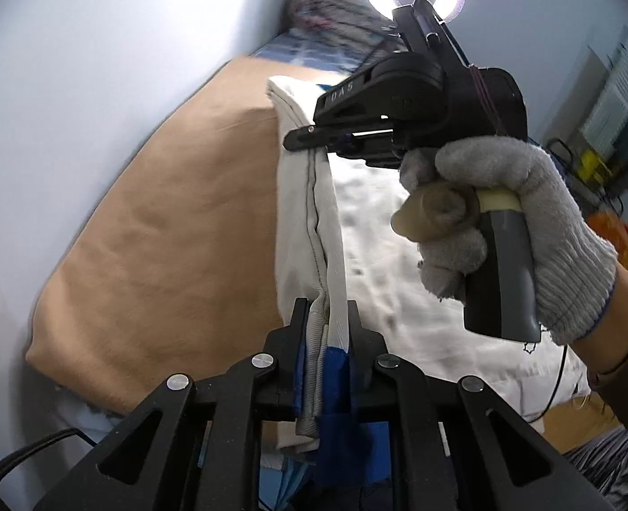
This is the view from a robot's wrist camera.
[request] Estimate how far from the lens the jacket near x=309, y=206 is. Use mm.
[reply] 149 mm.
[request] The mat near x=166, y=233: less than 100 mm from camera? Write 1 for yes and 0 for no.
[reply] 0
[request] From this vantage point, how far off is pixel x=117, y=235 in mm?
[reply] 209 mm.
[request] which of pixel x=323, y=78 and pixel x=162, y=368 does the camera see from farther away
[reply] Pixel x=323, y=78.
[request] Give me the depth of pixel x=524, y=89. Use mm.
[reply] 1435 mm.
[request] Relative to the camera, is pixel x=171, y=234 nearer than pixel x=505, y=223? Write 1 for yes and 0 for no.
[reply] 0
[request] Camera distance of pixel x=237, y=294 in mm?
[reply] 215 mm.
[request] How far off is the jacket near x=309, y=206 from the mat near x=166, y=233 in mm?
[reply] 161 mm.
